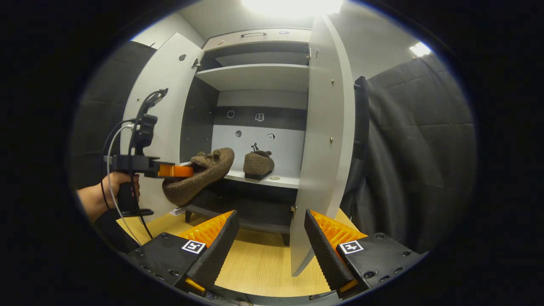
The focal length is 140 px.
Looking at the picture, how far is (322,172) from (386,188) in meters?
0.819

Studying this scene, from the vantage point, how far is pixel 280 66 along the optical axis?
375 mm

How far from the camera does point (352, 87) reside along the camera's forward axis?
0.387 feet

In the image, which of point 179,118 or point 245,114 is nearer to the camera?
point 179,118

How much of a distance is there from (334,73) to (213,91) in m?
0.662

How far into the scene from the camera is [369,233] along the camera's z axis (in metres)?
0.641

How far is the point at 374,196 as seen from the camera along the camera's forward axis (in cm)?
72.6

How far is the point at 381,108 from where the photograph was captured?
2.230 feet

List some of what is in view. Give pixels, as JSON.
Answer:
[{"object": "wooden floor", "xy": [259, 267]}]

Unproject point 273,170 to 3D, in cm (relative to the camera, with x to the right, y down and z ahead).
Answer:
(0.3, 6.7, 55.9)

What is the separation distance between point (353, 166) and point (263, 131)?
2.577ft

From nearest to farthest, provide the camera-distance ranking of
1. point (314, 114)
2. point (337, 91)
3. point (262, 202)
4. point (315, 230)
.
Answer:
point (315, 230) < point (337, 91) < point (314, 114) < point (262, 202)

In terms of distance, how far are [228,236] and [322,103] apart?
0.261m

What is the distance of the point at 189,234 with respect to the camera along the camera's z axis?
0.079 m

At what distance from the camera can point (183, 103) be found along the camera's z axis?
0.409 meters

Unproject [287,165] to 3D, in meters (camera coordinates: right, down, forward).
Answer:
(0.071, 0.052, 0.669)

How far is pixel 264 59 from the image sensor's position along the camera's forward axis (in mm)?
500

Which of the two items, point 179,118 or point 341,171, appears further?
point 179,118
